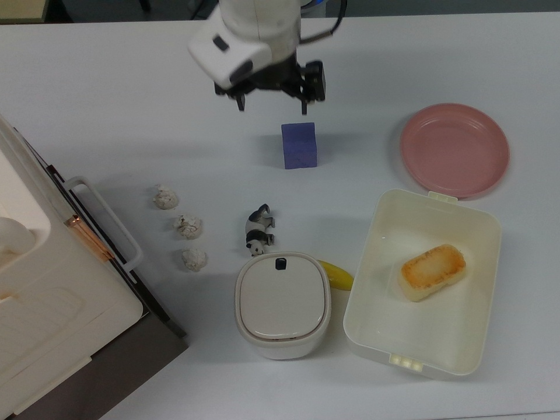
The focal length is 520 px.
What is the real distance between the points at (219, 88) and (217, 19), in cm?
15.0
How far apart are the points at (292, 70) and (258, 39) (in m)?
0.10
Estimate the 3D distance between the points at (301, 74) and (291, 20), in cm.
12.5
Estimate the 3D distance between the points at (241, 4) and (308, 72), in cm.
18.2
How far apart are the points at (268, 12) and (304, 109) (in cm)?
23.8
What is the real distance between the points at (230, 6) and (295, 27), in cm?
8.2
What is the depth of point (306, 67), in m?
0.68
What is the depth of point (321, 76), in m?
0.70
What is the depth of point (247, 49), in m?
0.56
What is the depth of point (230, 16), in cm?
54.1
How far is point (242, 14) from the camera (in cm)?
53.0
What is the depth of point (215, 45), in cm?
56.9
